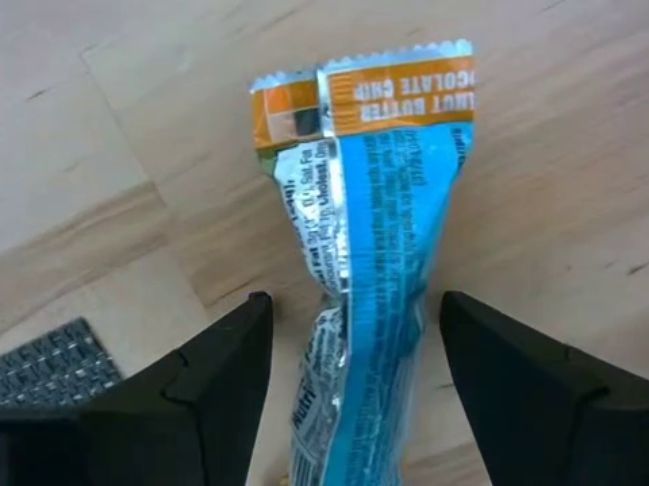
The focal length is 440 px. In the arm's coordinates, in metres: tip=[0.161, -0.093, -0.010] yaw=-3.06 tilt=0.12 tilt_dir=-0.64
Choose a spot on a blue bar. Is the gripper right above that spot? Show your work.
Blue bar: at (369, 284)
Going straight down, the gripper lands at: (369, 316)
Gap right in the picture ≈ 0.000 m
Gap up in the picture ≈ 0.019 m
Picture right, in the arm's axes = (cos(yaw), sin(yaw)) = (cos(-3.06), sin(-3.06)) = (-0.997, -0.082)
Picture up, in the arm's axes = (-sin(yaw), cos(yaw)) = (0.082, -0.997)
Move = gap right * picture right + gap up * picture up = 0.000 * (-0.997, -0.082) + 0.019 * (0.082, -0.997) = (0.002, -0.019) m
Target = tip + move = (0.161, -0.093) + (0.002, -0.019) = (0.163, -0.112) m
Distance to move = sqrt(0.002^2 + (-0.019)^2) = 0.019 m
Lined up (within 0.02 m)? 0.019 < 0.02, so yes
